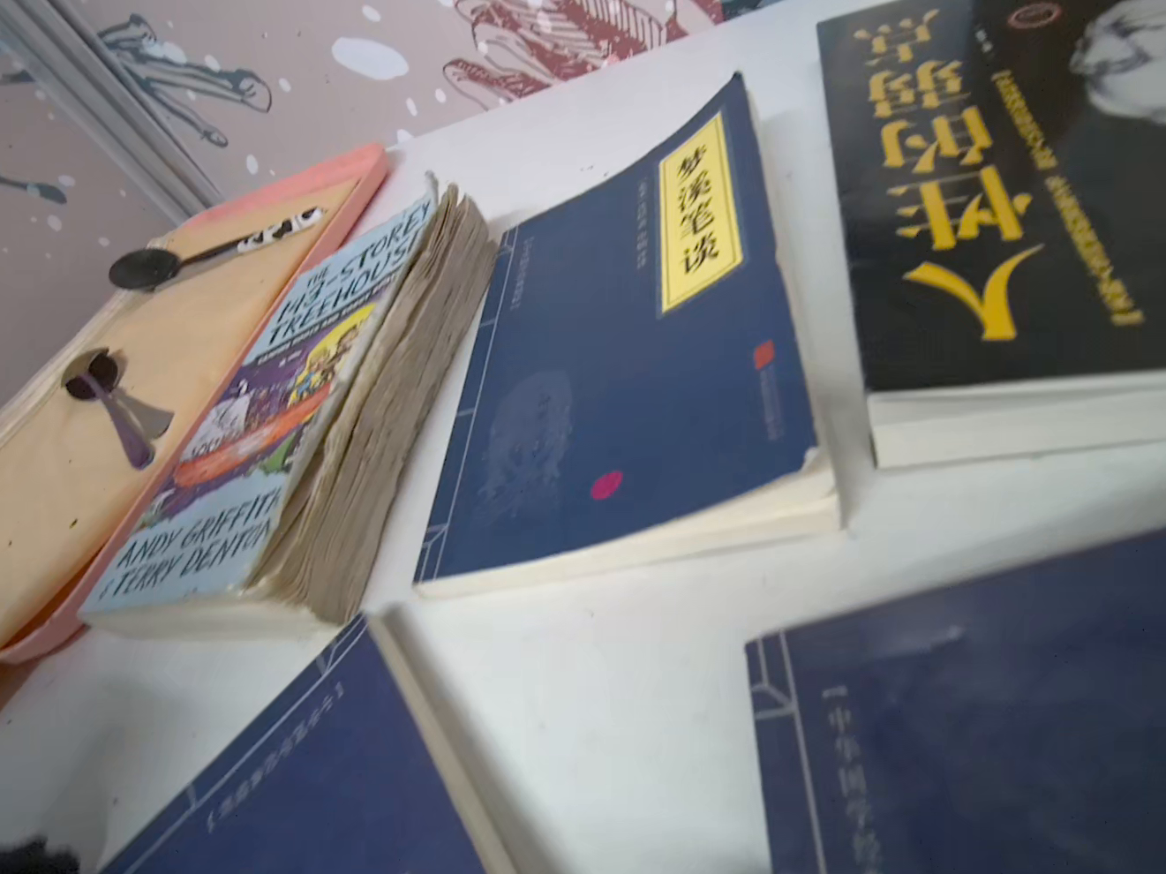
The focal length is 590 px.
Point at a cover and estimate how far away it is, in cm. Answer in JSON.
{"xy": [190, 551], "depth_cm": 20.2}
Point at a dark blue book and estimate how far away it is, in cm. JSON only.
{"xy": [1109, 764], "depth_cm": 9.1}
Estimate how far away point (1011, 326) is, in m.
0.128
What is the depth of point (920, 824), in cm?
9.7
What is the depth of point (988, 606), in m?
0.109
